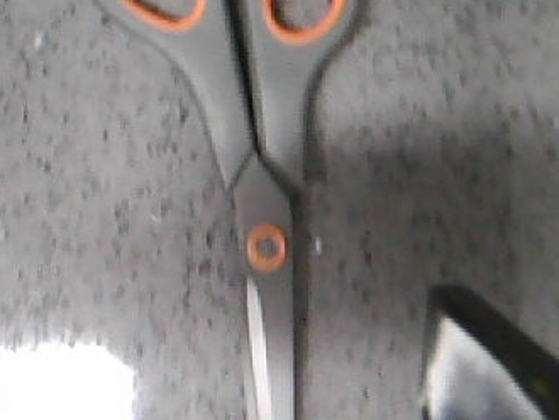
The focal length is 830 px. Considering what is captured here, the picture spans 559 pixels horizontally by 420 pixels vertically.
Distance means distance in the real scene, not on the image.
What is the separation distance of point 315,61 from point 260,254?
2.15 inches

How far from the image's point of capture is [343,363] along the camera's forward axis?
0.23 metres

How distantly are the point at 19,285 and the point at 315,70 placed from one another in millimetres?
102

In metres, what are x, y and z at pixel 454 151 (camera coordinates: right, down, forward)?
(0.049, -0.017, 0.237)

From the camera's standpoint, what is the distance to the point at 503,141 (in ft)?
0.78

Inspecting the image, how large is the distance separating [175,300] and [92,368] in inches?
1.15

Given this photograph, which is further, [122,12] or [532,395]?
[122,12]

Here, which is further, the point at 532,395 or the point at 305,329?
the point at 305,329

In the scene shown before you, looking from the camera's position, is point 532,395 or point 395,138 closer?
point 532,395

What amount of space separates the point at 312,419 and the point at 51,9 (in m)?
0.14

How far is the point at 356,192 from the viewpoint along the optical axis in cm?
23.5

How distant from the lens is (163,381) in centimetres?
23.1

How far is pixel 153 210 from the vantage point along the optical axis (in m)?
0.23

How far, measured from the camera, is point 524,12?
0.24 meters

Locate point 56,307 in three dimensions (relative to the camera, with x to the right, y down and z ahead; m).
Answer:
(-0.062, 0.027, 0.230)

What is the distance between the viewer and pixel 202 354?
0.23 m

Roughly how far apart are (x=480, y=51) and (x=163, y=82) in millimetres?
90

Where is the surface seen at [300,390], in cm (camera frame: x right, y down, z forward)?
(0.5, 4.9, 23.4)

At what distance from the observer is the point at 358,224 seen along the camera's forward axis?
0.23m

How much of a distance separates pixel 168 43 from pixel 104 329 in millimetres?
81

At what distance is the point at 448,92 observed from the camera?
0.24 meters
